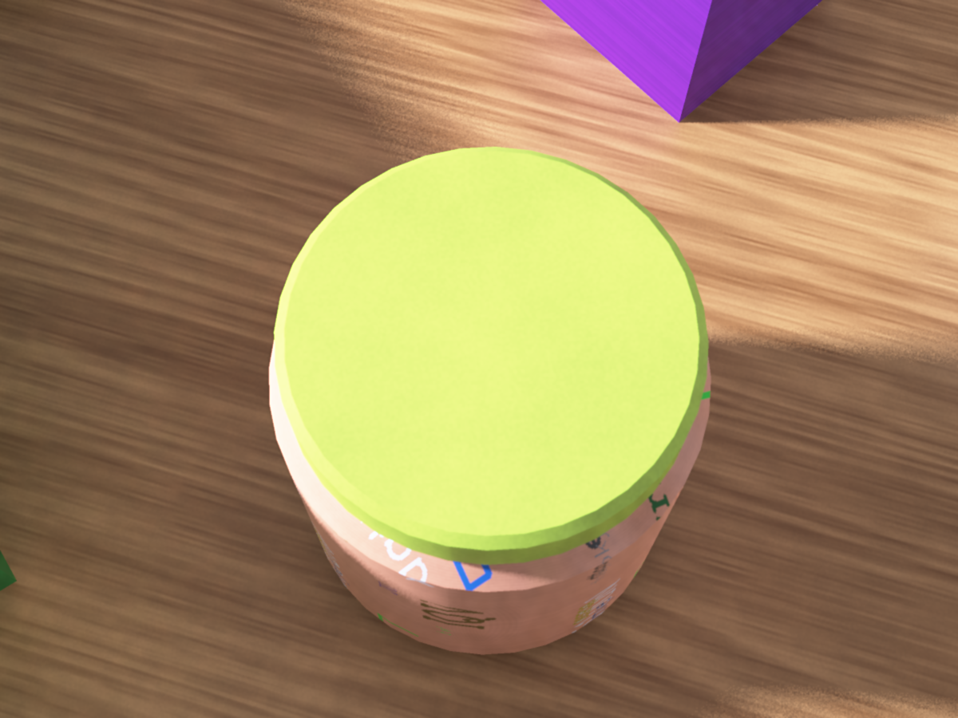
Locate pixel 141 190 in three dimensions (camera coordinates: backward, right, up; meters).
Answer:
(-0.359, -0.088, 0.044)

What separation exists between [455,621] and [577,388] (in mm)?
64

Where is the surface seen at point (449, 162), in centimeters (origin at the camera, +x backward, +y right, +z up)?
(-25.4, -0.5, 3.6)

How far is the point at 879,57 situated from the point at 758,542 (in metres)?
0.142

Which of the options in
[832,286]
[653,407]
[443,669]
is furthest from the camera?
[832,286]

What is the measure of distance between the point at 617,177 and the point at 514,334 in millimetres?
131

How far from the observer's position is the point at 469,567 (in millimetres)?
243

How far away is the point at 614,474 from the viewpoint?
0.232 meters

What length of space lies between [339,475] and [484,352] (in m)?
0.033

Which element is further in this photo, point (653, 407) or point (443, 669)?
point (443, 669)

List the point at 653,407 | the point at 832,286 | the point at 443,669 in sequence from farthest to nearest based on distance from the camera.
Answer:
the point at 832,286 > the point at 443,669 > the point at 653,407

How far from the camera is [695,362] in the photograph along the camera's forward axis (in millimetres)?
240

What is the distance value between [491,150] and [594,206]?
0.022 metres

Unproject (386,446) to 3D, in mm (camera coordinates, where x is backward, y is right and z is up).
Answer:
(-234, -16, -15)

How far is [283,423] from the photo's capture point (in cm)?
25.4

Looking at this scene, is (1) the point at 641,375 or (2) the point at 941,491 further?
(2) the point at 941,491

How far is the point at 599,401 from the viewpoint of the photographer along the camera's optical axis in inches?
9.33

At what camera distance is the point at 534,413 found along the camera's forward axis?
0.775 feet

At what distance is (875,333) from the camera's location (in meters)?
0.346

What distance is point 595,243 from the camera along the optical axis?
0.248m

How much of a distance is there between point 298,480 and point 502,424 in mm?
42

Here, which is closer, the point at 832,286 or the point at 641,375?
the point at 641,375

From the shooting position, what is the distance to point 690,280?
0.246m
